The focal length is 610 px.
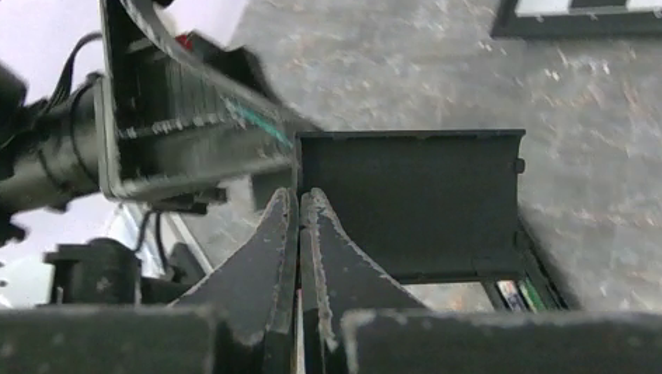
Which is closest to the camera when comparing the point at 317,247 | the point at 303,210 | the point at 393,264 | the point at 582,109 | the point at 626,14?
the point at 317,247

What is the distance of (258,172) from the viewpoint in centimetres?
24.1

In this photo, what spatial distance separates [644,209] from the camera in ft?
1.02

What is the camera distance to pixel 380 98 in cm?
48.7

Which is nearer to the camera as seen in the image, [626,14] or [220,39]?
[626,14]

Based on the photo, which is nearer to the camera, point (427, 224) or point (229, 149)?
point (427, 224)

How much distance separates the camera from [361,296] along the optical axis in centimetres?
8.4

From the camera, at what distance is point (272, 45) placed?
644mm

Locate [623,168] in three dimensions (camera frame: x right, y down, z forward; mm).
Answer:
(154, -10, 325)

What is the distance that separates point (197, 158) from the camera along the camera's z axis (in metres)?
0.25

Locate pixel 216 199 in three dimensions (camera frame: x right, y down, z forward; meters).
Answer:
(-0.050, 0.005, 0.266)

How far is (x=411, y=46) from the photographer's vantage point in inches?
18.73

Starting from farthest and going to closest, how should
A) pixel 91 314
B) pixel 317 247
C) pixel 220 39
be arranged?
1. pixel 220 39
2. pixel 317 247
3. pixel 91 314

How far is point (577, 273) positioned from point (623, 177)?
56 mm

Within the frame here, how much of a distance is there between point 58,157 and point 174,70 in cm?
9.6

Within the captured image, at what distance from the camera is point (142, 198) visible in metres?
0.24

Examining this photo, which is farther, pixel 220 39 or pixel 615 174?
pixel 220 39

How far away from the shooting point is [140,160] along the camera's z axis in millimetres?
247

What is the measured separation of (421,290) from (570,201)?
0.375 ft

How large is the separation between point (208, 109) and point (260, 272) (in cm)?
16.7

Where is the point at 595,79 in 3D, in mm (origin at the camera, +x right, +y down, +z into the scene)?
(152, -62, 350)

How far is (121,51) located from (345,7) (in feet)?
1.13
